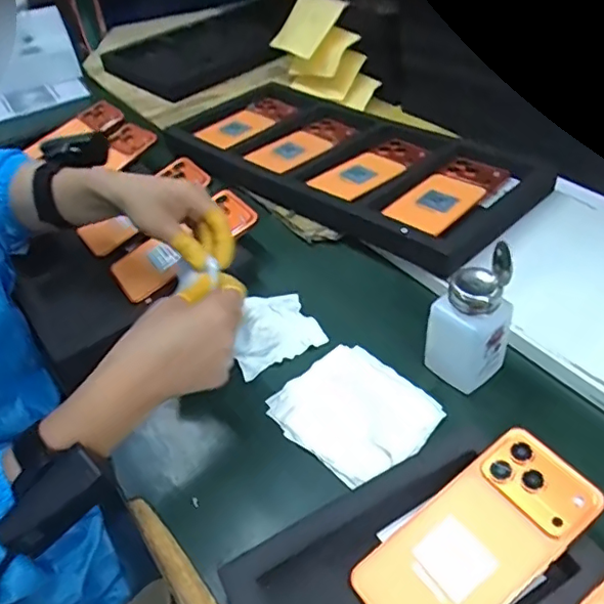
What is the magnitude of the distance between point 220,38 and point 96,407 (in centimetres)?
89.2

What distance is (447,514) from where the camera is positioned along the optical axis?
1.268 feet

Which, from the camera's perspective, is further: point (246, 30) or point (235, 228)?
point (246, 30)

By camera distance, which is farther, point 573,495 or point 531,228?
point 531,228

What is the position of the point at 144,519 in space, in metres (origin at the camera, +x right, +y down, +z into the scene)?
(-0.121, 0.168, 0.440)

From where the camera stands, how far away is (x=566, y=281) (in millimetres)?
549

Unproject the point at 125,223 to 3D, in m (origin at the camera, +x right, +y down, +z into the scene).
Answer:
(-0.200, -0.089, 0.646)

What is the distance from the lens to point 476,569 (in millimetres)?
362

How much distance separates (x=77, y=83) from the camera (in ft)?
3.678

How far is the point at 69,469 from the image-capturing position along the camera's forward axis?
347 millimetres

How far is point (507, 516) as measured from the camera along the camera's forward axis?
37.9 cm

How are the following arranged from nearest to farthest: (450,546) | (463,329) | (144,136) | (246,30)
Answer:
(450,546), (463,329), (144,136), (246,30)

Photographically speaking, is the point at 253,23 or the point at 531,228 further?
the point at 253,23

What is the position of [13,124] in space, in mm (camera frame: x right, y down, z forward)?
(-478, -294, 945)

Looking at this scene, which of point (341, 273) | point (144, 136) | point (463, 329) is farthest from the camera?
point (144, 136)

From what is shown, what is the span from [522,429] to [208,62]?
2.819ft

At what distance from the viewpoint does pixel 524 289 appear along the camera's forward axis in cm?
53.8

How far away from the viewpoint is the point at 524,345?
1.619 feet

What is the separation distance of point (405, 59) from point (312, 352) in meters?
0.526

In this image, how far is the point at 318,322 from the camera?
22.39 inches

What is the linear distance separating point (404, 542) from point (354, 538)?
0.035m

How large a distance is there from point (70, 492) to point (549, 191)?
598 millimetres

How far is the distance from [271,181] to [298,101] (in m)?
0.224
